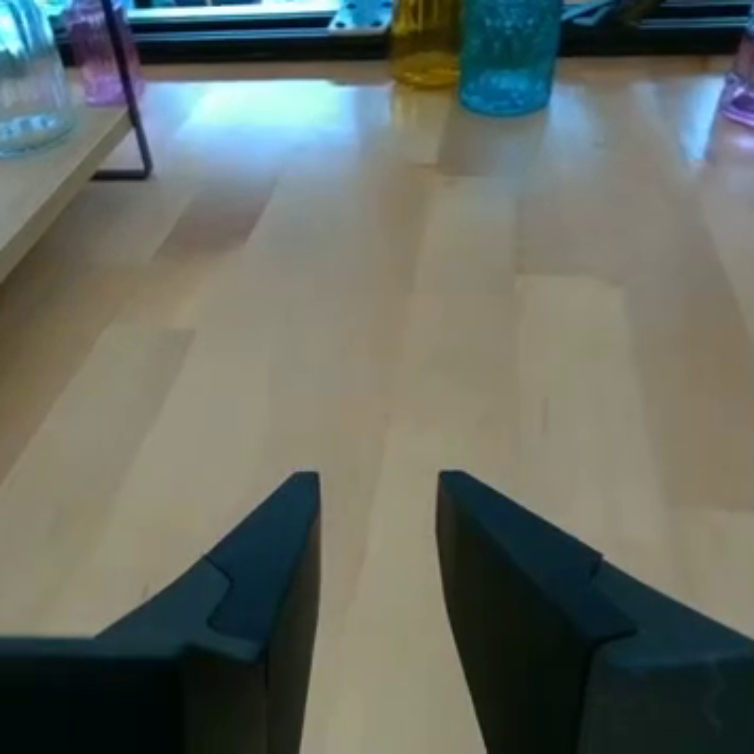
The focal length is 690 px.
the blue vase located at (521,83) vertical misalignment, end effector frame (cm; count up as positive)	8.4
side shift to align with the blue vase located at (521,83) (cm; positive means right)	12.6
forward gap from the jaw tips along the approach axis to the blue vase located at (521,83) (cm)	39.3
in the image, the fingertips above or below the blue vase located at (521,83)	below
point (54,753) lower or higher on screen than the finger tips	lower
